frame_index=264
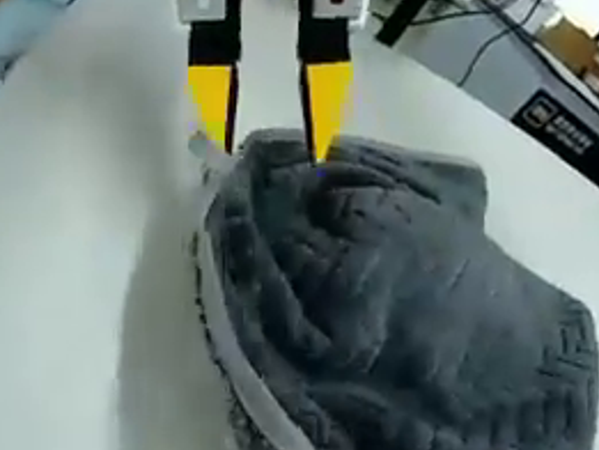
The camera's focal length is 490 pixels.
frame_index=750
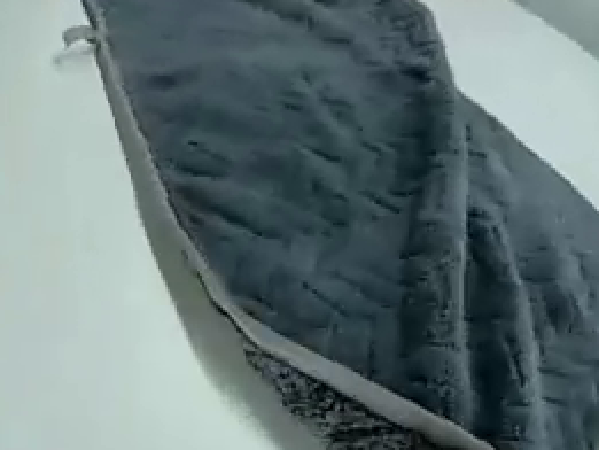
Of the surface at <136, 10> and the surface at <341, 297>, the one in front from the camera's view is the surface at <341, 297>.
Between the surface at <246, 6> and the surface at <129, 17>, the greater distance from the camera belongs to the surface at <246, 6>.
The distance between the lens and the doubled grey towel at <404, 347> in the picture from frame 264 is 22.3 centimeters.
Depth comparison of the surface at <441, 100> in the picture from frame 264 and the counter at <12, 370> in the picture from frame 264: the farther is the surface at <441, 100> in the picture from frame 264.
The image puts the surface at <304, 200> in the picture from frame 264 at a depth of 26.5 centimeters.
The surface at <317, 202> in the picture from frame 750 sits 23.4 centimeters from the camera.
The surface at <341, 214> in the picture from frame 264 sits 25.3 centimeters from the camera.
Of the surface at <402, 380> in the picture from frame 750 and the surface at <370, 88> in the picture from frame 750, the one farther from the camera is the surface at <370, 88> in the picture from frame 750.
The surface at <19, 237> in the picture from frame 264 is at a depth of 20.0 centimeters.
